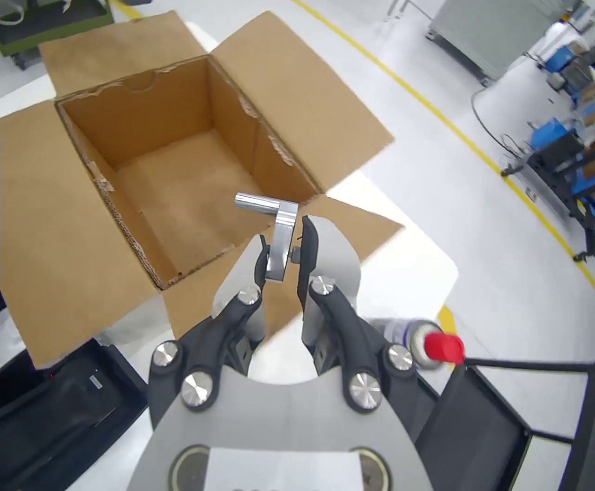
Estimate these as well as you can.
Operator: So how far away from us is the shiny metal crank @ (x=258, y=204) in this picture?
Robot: approximately 13.4 cm
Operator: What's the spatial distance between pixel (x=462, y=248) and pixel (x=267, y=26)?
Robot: approximately 166.1 cm
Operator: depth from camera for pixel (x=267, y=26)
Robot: approximately 34.0 cm
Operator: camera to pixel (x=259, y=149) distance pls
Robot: approximately 38.5 cm
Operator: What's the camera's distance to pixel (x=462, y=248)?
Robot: approximately 140.9 cm
